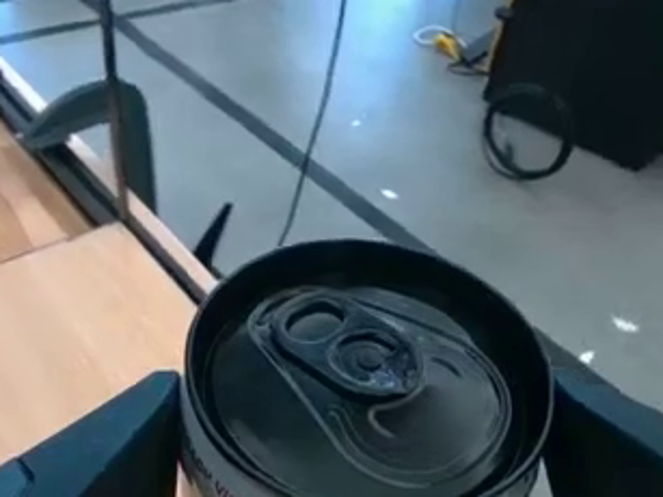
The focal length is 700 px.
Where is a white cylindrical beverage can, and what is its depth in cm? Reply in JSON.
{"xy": [368, 400], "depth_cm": 9.9}
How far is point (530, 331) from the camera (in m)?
0.107
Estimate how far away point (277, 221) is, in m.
1.890
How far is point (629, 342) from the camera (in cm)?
164.8
